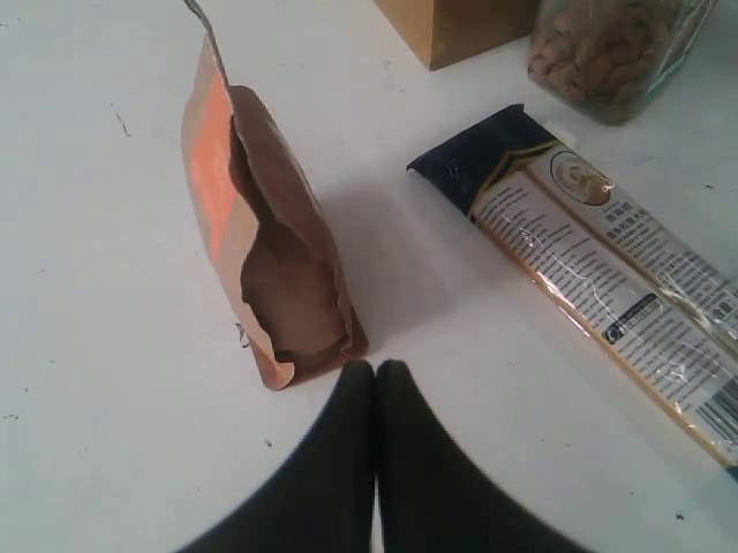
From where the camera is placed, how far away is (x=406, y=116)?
1.379ft

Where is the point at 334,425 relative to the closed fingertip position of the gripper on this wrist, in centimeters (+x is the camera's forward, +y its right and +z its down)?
(-3.1, -0.7, -0.5)

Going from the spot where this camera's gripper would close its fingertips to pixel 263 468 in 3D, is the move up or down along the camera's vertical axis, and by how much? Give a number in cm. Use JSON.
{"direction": "down", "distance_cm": 7.6}

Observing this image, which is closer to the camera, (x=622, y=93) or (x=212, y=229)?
(x=212, y=229)

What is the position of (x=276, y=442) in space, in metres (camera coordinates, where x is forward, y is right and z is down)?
(0.292, -0.047, 0.098)

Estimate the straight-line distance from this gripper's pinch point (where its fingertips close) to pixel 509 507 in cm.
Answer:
5.4

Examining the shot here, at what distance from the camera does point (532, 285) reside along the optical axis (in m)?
0.334

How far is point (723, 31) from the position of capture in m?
0.459

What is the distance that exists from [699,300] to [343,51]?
0.318 metres

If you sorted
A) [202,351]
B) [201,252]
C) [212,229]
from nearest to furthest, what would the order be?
[212,229] → [202,351] → [201,252]

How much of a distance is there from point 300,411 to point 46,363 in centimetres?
15.0

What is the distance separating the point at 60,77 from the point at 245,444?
0.352 meters

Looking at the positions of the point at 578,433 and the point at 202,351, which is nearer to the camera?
the point at 578,433

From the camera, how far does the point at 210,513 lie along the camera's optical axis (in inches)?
10.85

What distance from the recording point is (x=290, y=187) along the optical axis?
0.214 m

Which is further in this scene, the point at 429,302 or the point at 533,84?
the point at 533,84

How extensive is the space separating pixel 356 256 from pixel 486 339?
0.305 feet

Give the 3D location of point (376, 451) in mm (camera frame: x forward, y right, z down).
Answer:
(94, 1, 33)

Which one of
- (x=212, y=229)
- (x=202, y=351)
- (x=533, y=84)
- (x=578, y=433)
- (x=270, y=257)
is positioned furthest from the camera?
(x=533, y=84)

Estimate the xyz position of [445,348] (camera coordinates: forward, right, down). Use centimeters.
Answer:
(31.4, 4.3, 5.4)

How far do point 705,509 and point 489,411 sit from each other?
103 millimetres

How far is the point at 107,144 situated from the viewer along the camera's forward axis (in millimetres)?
421

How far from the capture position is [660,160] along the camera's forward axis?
386 millimetres

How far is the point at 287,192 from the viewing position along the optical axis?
0.208m

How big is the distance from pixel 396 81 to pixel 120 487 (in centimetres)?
32.9

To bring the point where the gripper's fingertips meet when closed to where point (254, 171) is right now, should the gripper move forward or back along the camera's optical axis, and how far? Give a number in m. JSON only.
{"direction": "forward", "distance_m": 0.061}

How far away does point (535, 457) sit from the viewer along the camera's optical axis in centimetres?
27.8
